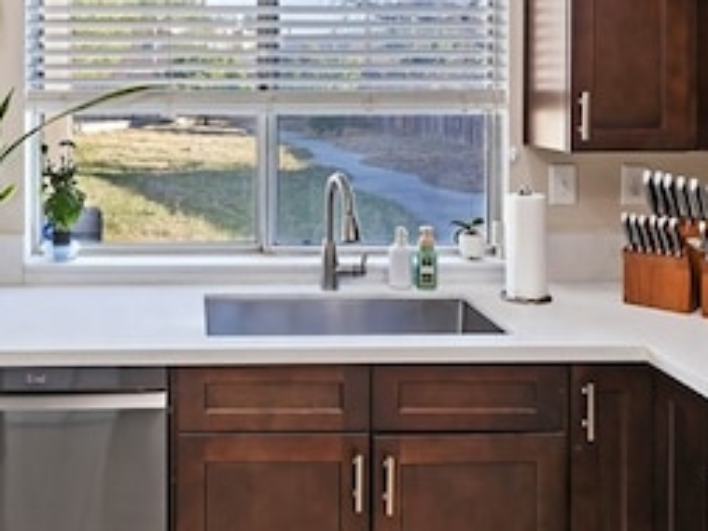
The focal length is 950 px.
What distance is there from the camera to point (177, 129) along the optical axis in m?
2.85

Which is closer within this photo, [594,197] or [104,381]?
[104,381]

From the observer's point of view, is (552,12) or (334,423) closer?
(334,423)

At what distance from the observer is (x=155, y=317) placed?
7.95 ft

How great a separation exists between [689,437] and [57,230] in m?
1.74

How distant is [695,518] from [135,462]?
1.21 meters

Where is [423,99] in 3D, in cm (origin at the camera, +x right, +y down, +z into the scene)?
(21, -51, 293)

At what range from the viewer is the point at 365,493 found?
2297 mm

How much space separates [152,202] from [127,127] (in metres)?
0.25

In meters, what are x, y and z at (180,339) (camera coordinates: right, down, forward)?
(-0.41, 0.17, 2.22)

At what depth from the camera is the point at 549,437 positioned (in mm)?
2363

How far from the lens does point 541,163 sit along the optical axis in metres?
3.00

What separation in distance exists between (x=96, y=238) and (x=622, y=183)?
1605 millimetres

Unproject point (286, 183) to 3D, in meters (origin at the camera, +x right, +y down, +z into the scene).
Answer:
(-0.21, -0.26, 2.95)

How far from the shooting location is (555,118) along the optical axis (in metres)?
2.75

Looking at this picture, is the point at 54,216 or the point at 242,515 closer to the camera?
the point at 242,515

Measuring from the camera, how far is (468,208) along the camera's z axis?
3061 mm

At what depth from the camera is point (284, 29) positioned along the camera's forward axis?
280 centimetres

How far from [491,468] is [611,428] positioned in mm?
291

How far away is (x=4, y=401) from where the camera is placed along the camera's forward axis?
2110 millimetres

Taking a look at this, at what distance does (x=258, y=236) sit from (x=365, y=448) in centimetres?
90
